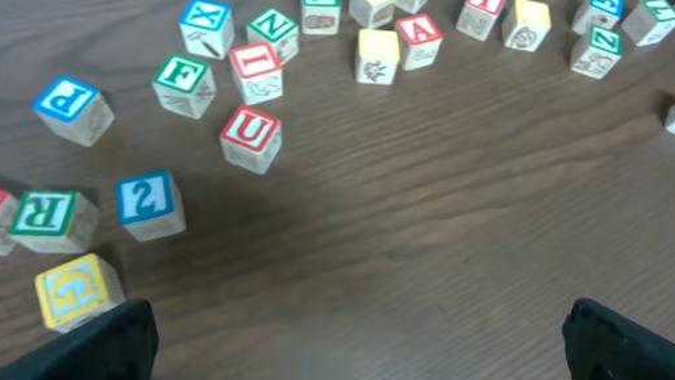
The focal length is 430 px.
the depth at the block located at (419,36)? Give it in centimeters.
33.3 centimeters
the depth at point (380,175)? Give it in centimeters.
30.9 centimeters
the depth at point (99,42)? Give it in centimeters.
34.0 centimeters
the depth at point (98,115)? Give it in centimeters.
29.2 centimeters
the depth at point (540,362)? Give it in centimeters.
26.2 centimeters
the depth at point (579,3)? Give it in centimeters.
41.5 centimeters
